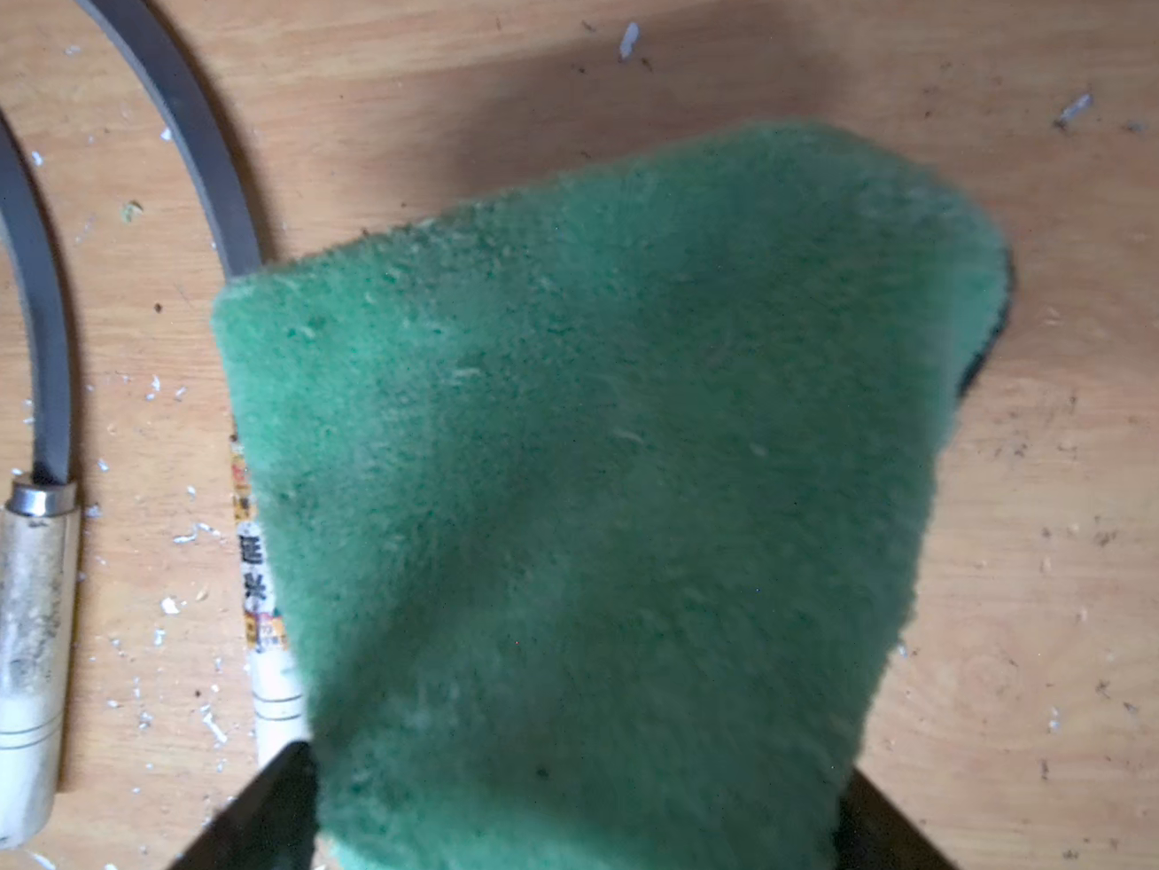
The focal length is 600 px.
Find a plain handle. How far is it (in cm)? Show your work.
Position in the image: (23, 717)
Opposite edges: (10, 848), (43, 486)
Size in pixels = sqrt((43 - 10)^2 + (848 - 486)^2) = 364 px
Real size: about 13.4 cm
Depth = focal length * real size / size in pixels = 600 * 13.4 / 364 = 22.1 cm
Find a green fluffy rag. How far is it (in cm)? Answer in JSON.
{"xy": [595, 403], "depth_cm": 9.8}
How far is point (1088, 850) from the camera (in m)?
0.18
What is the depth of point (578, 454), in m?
0.10
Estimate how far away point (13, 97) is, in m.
0.19
